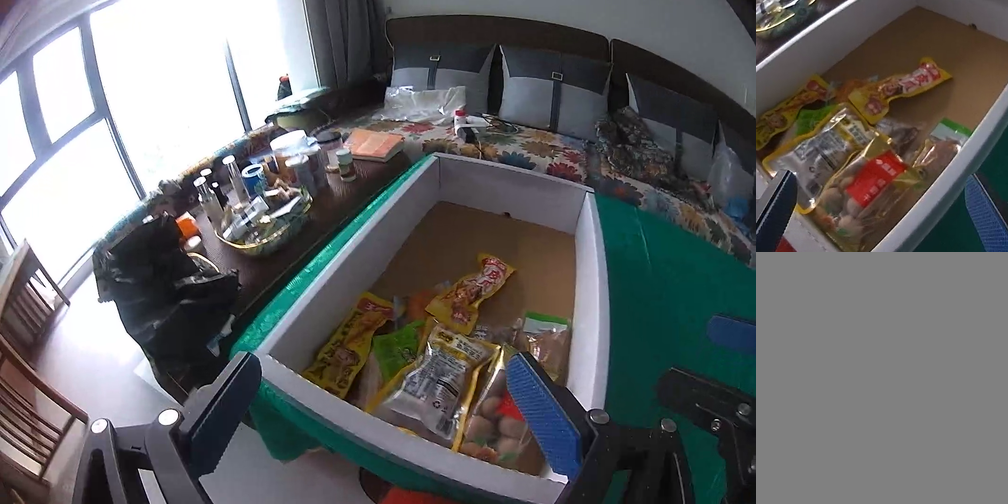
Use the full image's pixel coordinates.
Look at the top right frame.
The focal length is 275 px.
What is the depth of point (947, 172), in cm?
23.7
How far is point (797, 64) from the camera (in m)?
0.432
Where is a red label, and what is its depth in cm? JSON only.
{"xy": [877, 177], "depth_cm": 28.1}
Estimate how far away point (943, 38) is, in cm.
49.9
